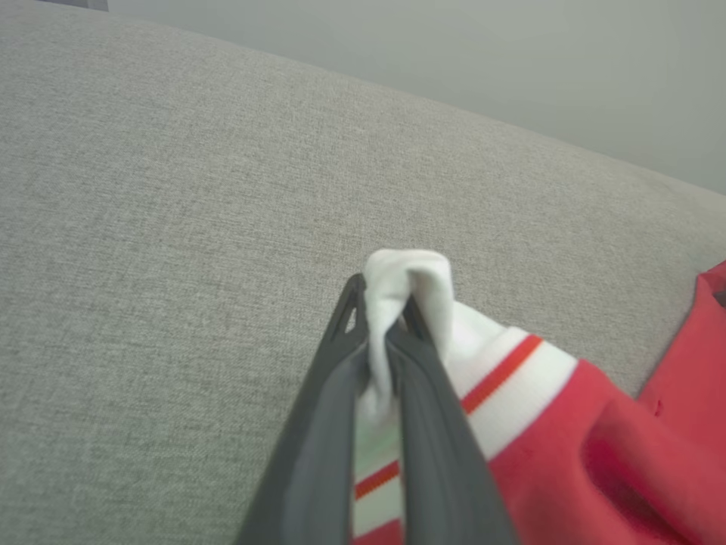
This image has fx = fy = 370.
Operator: depth of pixel (438, 86)
Give it in metres.
Robot: 0.556 meters
Operator: Compare pixel (398, 118) with pixel (333, 132): which one is closer to the camera?
Robot: pixel (333, 132)
Operator: Is pixel (35, 260) at less than 0.34 meters from the camera? Write 1 for yes and 0 for no.
Robot: 1
Operator: Check the photo: how much farther is pixel (435, 90) than pixel (272, 334)? Give it in metres.
Robot: 0.416 meters
Operator: 0.5 meters — is pixel (275, 71) closer than that to the camera? Write 1 for yes and 0 for no.
Robot: 1
Operator: How far would I have to move to get from pixel (398, 118) to pixel (438, 86) in a straight line? Give it in metres.
Robot: 0.331 meters
Operator: Compute the norm of the vector from pixel (333, 132) to pixel (35, 260). Give it in metres.
Robot: 0.174 meters
